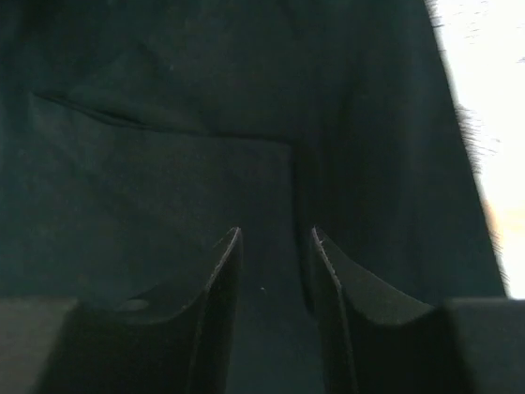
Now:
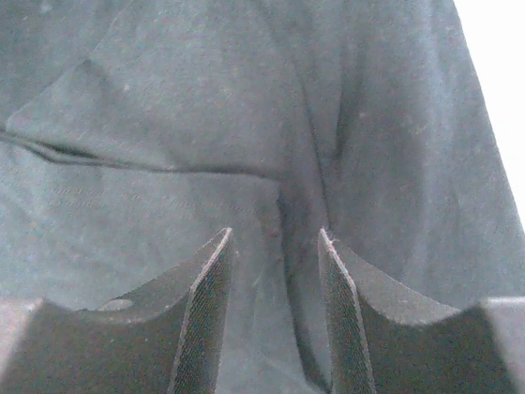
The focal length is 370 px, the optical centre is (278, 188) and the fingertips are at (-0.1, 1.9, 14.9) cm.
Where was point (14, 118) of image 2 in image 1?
[77, 87]
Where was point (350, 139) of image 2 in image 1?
[349, 118]
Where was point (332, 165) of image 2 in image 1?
[334, 136]
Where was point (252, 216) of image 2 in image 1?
[269, 174]
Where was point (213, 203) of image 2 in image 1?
[237, 162]
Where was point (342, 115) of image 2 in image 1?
[344, 100]
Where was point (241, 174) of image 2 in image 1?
[261, 139]
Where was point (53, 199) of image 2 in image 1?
[104, 156]
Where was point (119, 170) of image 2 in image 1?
[162, 134]
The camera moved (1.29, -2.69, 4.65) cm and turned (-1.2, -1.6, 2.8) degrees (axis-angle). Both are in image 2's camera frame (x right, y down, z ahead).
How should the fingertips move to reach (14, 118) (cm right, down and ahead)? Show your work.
Match in image 1: (77, 87)
Lens distortion: small
With the camera's turn undone = (77, 87) rotated by (1.2, 1.6, -2.8) degrees = (84, 90)
Shift in x = 84 − 14 = 70 px
Pixels from centre = 84 − 278 = -194 px
Depth = (focal length × move right − pixels from centre × move ahead) ÷ shift = (370 × 1.29 − (-194) × 4.65) ÷ 70 = (477.3 − (-902.1)) ÷ 70 = 1379.4 ÷ 70 = 19.7 cm
Right of the camera ≈ -14.3 cm
Down from the camera ≈ -3.8 cm
Offset = (right, down, depth) − fingertips = (-14.3, -3.8, 19.7) − (-0.1, 1.9, 14.9) = (-14.2, -5.7, 4.8) cm
Would the fingertips close on that exact spot? no
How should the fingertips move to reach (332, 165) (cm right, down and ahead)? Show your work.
Match in image 1: (334, 136)
Lens distortion: small
With the camera's turn undone = (334, 136) rotated by (1.2, 1.6, -2.8) degrees = (342, 125)
Shift in y = 125 − 165 = -40 px
Pixels from centre = 125 − 188 = -63 px
Depth = (focal length × move down − pixels from centre × move ahead) ÷ shift = (370 × (-2.69) − (-63) × 4.65) ÷ (-40) = (-995.3 − (-292.95)) ÷ (-40) = -702.35 ÷ (-40) = 17.6 cm
Right of the camera = (x − centre x) × depth ÷ focal length = (332 − 278) × 17.6 ÷ 370 = 2.6 cm
Down from the camera = (y − centre y) × depth ÷ focal length = (165 − 188) × 17.6 ÷ 370 = -1.1 cm
Offset = (right, down, depth) − fingertips = (2.6, -1.1, 17.6) − (-0.1, 1.9, 14.9) = (2.7, -3.0, 2.7) cm
Would the fingertips close on that exact spot? no
